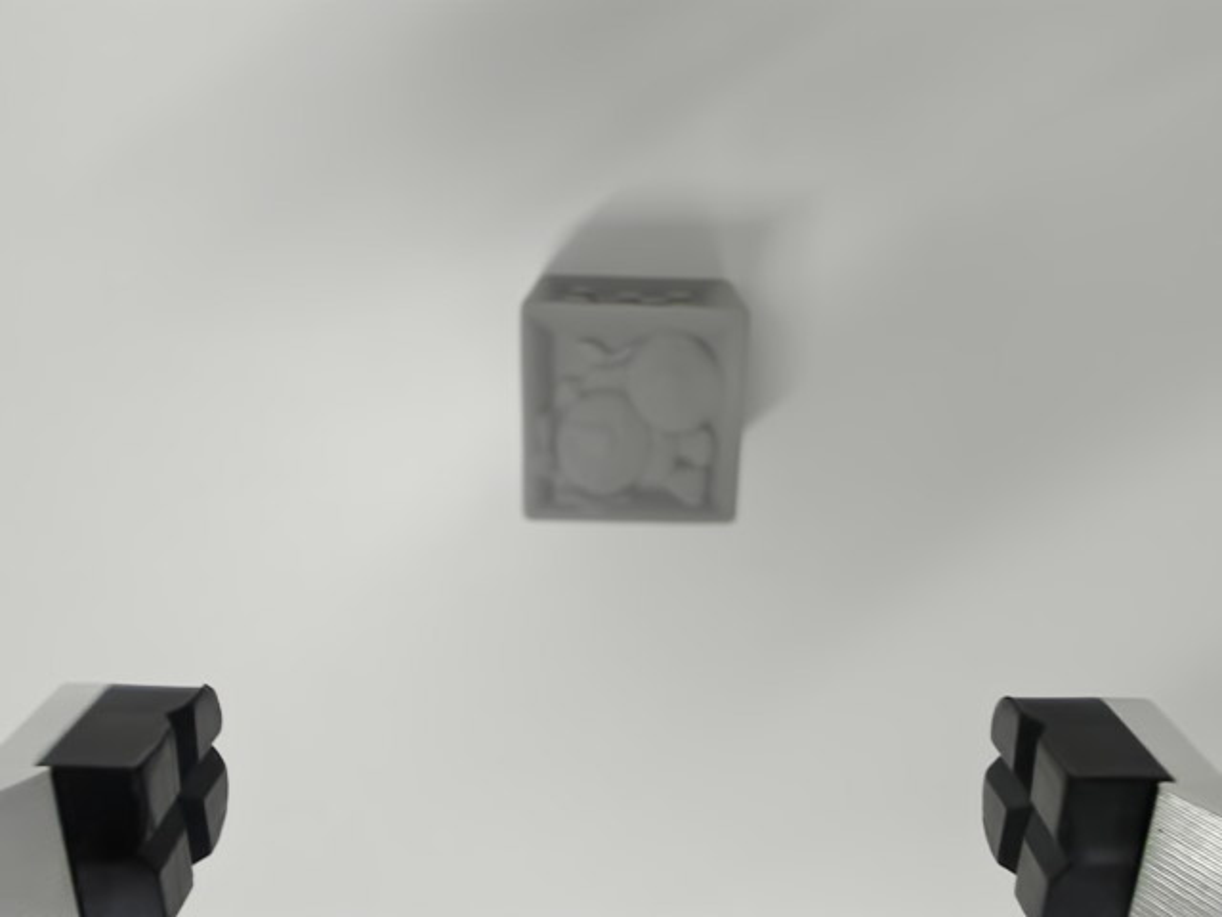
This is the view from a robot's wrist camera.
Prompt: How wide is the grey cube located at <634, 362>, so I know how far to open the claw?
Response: The grey cube located at <634, 362> has a width of 5.3 cm.

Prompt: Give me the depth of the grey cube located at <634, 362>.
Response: The grey cube located at <634, 362> is at a depth of 23.3 cm.

